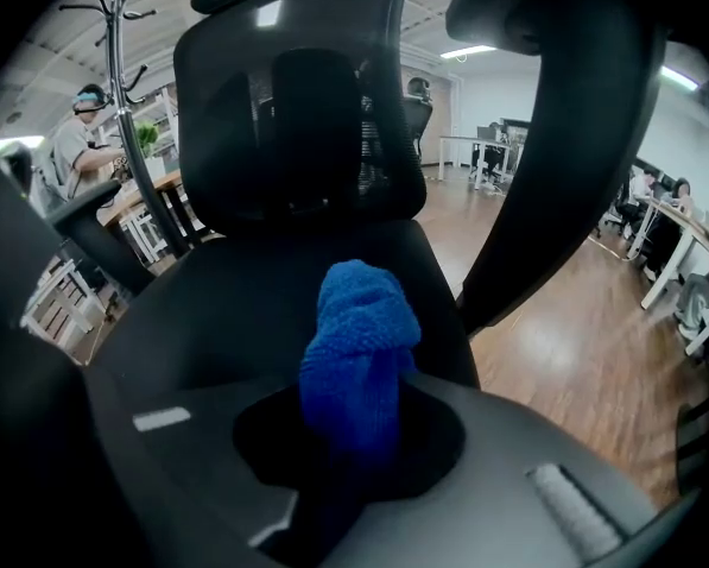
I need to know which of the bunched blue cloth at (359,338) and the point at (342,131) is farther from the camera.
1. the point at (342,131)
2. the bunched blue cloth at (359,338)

1

